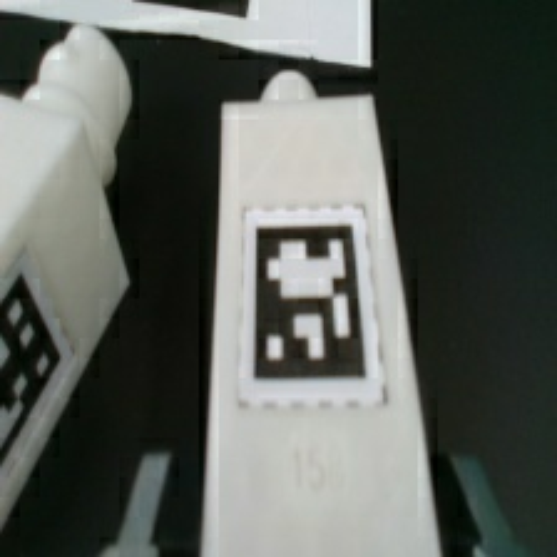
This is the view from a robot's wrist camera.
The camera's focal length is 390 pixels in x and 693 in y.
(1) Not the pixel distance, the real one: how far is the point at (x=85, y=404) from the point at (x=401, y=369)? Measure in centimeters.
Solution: roughly 8.0cm
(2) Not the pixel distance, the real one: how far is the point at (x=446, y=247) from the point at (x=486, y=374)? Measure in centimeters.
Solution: roughly 2.5cm
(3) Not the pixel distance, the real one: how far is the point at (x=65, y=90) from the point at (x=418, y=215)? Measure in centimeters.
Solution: roughly 10.3cm
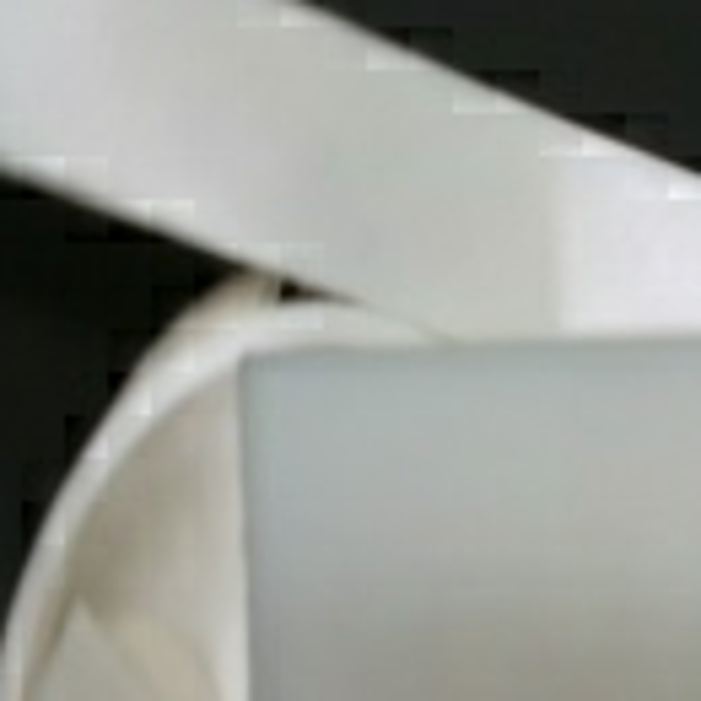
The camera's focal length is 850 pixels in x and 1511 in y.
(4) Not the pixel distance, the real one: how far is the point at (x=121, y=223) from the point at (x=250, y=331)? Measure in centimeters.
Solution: roughly 4.0cm
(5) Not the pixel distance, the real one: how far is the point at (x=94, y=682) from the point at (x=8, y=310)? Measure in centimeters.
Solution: roughly 4.8cm
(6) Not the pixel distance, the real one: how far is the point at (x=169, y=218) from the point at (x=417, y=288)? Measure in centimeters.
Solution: roughly 3.5cm
